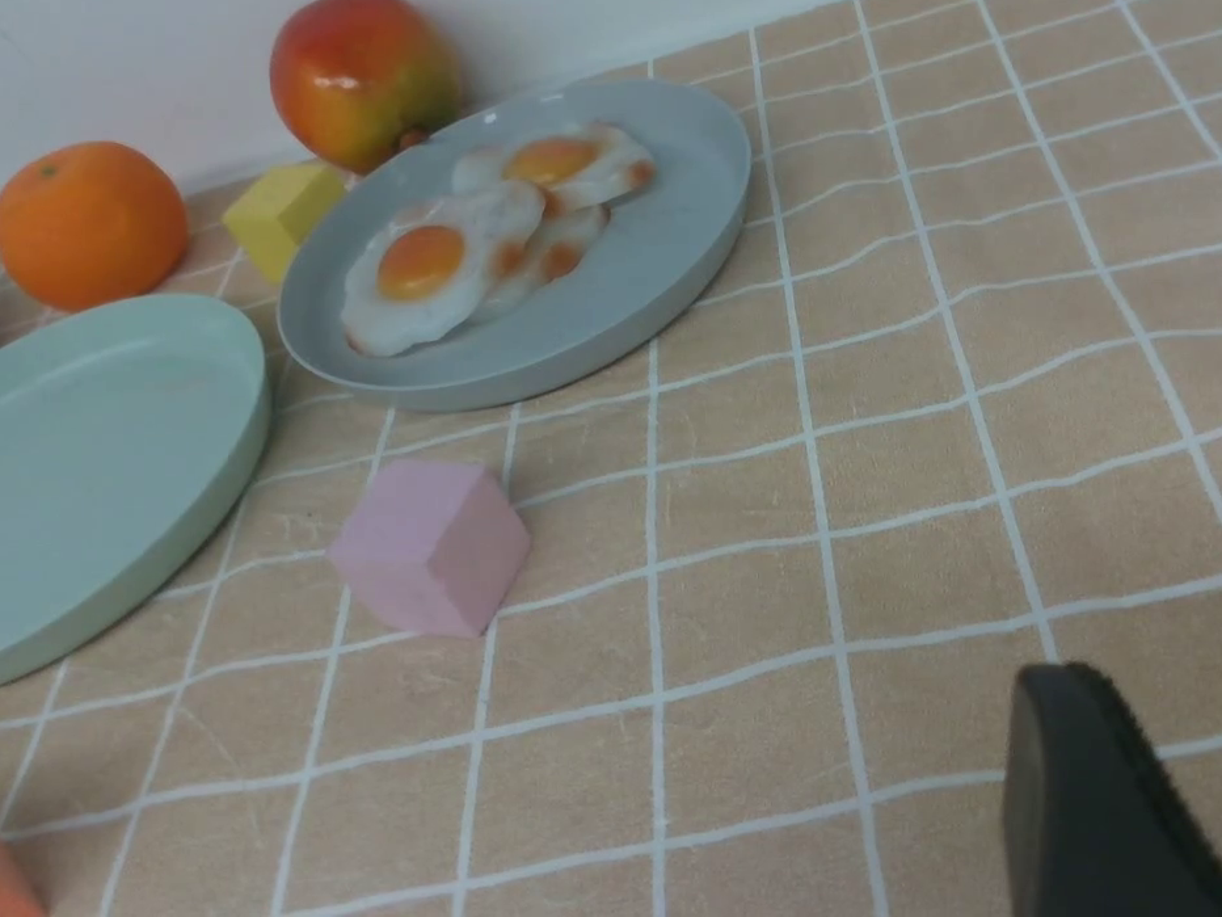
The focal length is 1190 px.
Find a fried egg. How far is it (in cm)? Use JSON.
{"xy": [435, 259], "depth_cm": 43.3}
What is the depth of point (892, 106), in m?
0.459
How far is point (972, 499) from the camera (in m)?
0.312
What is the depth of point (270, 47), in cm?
54.9
